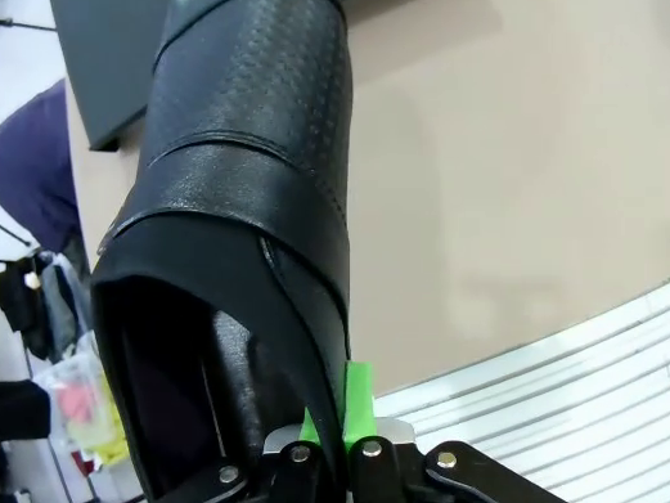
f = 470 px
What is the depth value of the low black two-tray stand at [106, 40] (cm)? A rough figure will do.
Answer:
45 centimeters
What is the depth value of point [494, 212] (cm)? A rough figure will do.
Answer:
39 centimeters
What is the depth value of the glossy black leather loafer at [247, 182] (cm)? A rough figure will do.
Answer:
11 centimeters
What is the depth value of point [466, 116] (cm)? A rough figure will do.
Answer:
41 centimeters
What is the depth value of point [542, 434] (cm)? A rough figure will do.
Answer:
36 centimeters
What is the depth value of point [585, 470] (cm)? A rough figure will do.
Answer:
35 centimeters
